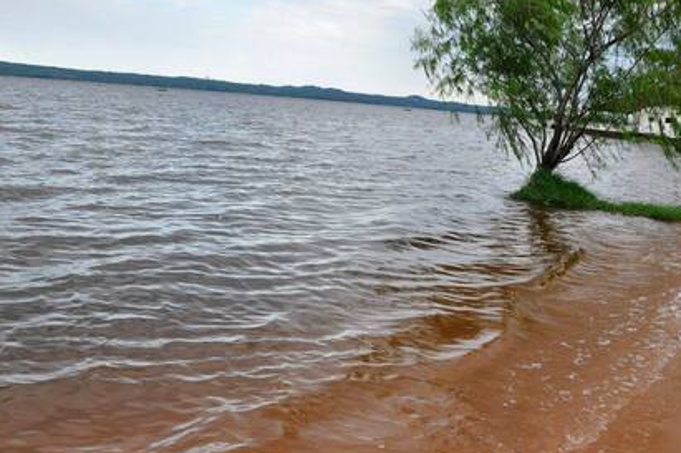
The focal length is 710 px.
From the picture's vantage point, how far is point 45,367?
8309mm

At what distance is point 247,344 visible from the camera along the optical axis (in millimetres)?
9703

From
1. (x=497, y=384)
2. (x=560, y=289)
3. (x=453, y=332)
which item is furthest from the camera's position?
(x=560, y=289)

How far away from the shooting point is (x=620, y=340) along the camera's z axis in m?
10.7

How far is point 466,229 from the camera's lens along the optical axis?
69.4 ft

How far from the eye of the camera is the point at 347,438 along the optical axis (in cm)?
710

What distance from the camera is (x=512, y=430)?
7351mm

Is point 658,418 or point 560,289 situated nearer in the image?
point 658,418

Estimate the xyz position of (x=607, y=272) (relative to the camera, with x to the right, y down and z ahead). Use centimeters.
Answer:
(595, 104, 1590)

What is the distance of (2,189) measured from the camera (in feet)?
63.6

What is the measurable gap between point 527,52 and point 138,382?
72.1 ft

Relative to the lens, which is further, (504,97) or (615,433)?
(504,97)

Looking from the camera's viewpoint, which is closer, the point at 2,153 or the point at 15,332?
the point at 15,332

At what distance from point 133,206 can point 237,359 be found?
38.3 ft

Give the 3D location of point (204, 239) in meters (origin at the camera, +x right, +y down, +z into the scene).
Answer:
(-3.12, 0.31, 16.15)

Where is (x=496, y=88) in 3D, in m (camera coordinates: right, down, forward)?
(5.84, -5.15, 26.71)

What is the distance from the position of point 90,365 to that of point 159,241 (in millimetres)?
7262

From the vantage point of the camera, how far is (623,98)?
25.2 meters

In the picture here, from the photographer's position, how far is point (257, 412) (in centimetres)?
759

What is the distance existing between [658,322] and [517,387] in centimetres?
446

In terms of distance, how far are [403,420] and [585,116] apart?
21.6 metres

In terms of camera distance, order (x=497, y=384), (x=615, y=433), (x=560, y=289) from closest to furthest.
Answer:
1. (x=615, y=433)
2. (x=497, y=384)
3. (x=560, y=289)

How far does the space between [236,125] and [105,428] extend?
71658 mm
